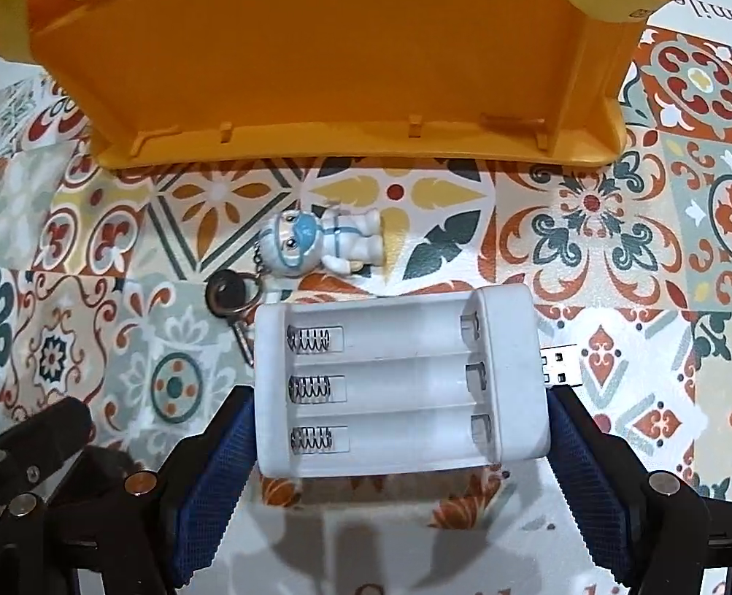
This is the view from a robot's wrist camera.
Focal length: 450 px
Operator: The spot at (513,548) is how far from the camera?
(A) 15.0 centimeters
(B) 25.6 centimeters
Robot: A
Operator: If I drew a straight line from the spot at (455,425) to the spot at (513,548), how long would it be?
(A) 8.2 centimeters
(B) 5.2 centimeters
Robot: A
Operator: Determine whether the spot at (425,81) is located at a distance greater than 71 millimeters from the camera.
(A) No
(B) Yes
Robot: B
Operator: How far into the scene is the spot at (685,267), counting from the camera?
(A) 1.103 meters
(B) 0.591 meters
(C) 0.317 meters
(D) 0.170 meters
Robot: D
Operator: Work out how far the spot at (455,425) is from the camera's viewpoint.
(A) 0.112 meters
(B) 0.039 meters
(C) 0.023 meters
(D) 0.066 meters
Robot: A
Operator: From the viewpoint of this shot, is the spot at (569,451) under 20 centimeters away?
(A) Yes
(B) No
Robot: A
